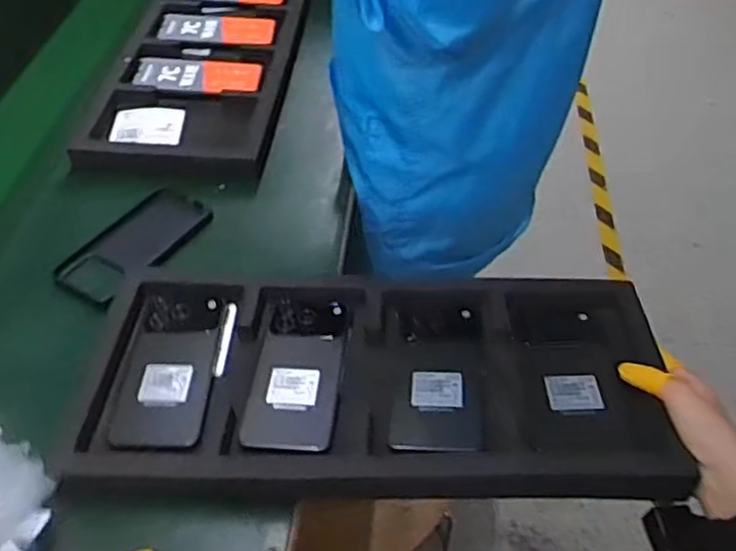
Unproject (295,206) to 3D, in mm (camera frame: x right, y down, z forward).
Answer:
(-82, -78, 794)

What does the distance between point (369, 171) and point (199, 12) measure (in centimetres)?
44.3

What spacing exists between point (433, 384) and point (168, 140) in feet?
1.516

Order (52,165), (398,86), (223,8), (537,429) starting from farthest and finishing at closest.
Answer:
(223,8), (52,165), (398,86), (537,429)

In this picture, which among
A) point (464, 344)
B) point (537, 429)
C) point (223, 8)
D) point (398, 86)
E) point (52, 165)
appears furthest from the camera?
point (223, 8)

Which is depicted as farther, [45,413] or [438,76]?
[438,76]

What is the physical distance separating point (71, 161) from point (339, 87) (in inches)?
13.25

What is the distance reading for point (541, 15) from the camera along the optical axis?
25.95 inches

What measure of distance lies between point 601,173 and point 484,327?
156.7 cm

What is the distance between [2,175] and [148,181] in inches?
7.35

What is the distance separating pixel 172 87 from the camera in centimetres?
91.0

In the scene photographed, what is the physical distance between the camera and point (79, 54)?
3.411ft

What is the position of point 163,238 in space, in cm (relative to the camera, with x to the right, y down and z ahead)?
(-21.6, -3.9, 74.3)

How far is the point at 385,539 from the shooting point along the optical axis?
0.834 m

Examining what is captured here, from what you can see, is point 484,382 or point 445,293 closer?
point 484,382

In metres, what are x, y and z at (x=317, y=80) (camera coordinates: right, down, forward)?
(-0.064, -0.250, 0.906)

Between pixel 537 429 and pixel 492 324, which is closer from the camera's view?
pixel 537 429

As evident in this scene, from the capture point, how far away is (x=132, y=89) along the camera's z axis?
2.949 feet

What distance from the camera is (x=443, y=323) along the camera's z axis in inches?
25.40

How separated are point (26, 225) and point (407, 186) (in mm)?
424

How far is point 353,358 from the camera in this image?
622mm

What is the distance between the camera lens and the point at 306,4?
1.087 meters

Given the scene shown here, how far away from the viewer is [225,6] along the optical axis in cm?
104.9
